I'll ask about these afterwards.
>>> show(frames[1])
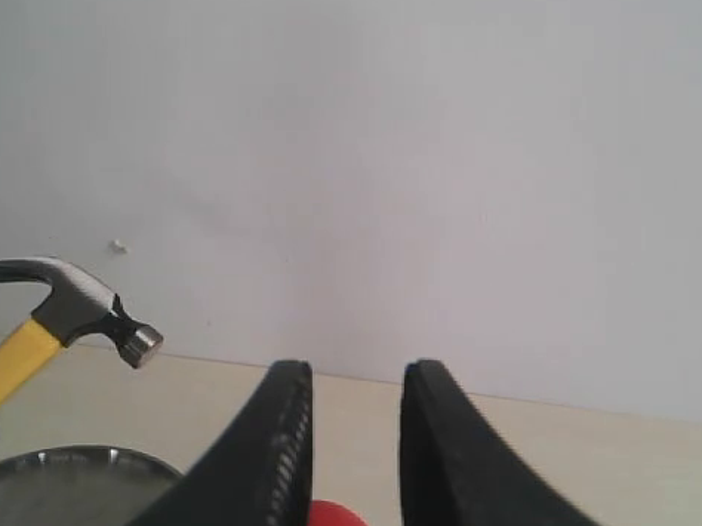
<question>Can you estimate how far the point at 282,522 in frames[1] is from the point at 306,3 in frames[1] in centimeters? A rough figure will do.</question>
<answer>57</answer>
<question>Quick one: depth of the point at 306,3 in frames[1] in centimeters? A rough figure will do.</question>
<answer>59</answer>
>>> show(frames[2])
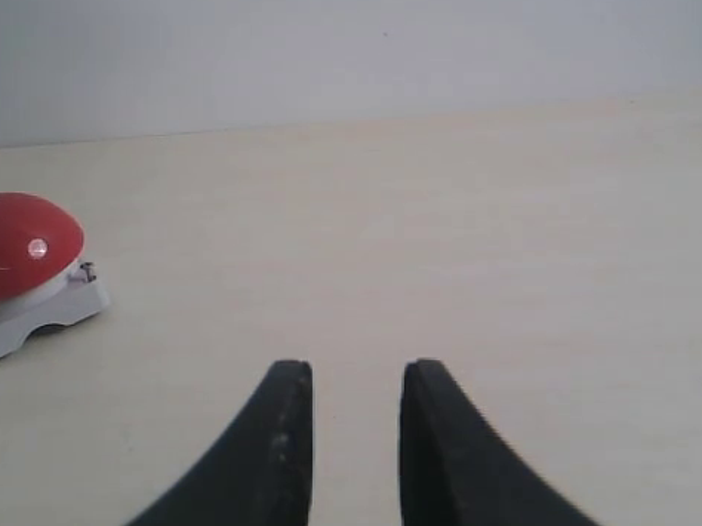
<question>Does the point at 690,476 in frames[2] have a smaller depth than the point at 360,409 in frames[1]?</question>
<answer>Yes</answer>
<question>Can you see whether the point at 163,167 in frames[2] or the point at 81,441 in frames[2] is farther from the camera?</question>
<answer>point at 163,167 in frames[2]</answer>
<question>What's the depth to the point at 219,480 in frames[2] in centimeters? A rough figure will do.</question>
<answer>8</answer>
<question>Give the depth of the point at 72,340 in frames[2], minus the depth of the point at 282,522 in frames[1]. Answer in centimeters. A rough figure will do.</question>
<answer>36</answer>
